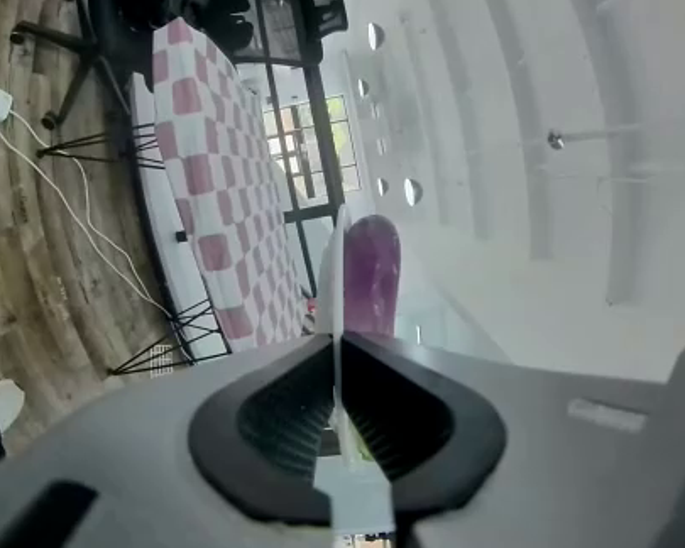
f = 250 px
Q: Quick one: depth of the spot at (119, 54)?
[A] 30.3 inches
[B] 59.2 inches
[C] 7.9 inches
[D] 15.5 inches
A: D
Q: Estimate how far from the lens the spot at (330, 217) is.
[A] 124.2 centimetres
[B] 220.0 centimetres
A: A
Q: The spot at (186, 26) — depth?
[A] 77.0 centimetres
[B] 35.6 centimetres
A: B
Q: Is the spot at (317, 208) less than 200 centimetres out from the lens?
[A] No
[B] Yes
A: B
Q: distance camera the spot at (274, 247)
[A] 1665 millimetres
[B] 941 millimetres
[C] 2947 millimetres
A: B
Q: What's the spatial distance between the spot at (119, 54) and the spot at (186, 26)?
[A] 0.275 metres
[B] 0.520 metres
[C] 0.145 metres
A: A
